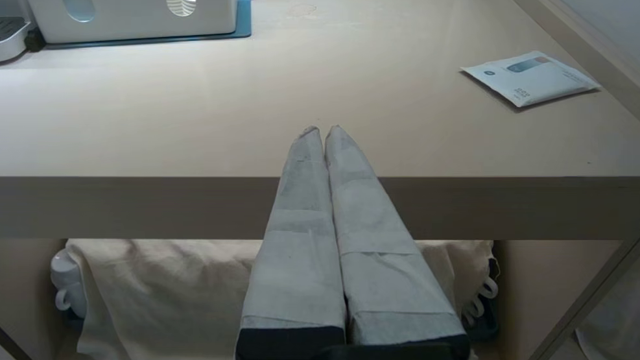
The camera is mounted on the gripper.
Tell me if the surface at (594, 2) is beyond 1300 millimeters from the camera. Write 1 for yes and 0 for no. 0
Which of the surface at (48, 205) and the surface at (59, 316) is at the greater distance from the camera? the surface at (59, 316)
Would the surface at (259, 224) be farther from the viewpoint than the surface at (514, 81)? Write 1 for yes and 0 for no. 0
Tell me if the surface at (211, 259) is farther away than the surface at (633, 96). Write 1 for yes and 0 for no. 1
